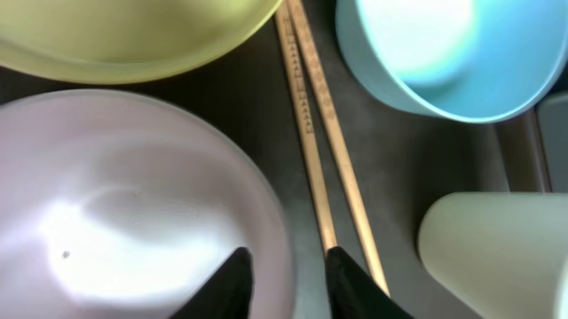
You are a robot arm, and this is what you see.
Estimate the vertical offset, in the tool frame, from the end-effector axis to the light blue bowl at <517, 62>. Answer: 2 inches up
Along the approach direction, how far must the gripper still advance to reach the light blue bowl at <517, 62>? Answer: approx. 3 inches
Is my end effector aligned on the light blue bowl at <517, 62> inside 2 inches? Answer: nope
